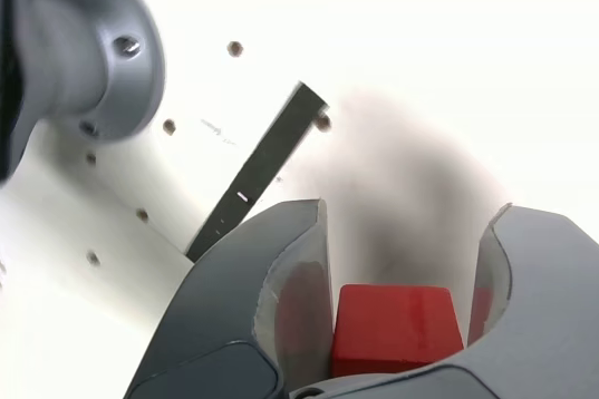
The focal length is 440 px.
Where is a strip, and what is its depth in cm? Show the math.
Position in the image: (262, 167)
Edges: (241, 167), (268, 185)
Apparent span = √((268 - 241)² + (185 - 167)²) = 32 px
Real span ≈ 2.0 cm
Distance = focal length × real span / apparent span = 440 × 2.0 / 32 = 27.5 cm
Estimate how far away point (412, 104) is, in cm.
23.2
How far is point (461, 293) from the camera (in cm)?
26.9
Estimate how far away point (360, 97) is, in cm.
23.7
